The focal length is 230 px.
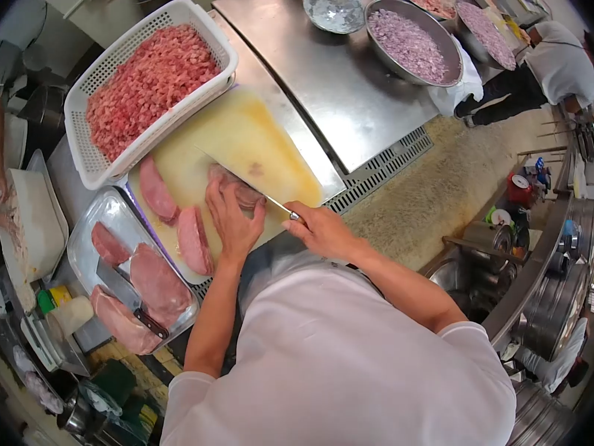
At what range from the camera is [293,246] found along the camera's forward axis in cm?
56.4

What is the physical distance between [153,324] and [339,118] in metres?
0.726

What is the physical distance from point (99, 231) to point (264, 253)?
48.6 cm

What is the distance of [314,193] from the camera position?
0.482 m

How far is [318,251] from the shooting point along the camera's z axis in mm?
379

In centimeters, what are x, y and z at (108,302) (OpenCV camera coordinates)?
(-56.4, 24.6, 47.8)

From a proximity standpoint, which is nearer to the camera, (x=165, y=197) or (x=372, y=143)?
(x=165, y=197)

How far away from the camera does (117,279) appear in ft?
1.633

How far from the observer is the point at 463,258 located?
123.0 cm

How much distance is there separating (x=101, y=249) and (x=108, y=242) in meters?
0.033

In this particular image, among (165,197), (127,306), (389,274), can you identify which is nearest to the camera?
(389,274)

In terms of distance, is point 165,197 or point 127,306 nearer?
point 165,197

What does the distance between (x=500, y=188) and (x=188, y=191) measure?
8.107 feet

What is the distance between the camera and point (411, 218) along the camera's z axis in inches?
56.43

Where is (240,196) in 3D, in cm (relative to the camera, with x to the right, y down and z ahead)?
(-11.4, -5.4, 44.8)

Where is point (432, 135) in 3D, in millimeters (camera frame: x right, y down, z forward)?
(1039, -653, 1415)

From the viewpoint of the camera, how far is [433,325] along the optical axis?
12.36 inches

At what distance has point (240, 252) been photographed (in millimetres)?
425

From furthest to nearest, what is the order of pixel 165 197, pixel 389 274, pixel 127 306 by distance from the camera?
pixel 127 306, pixel 165 197, pixel 389 274

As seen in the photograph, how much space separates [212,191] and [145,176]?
0.645ft

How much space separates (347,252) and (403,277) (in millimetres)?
105

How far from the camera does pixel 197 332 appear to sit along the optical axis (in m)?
0.364

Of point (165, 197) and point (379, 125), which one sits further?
point (379, 125)
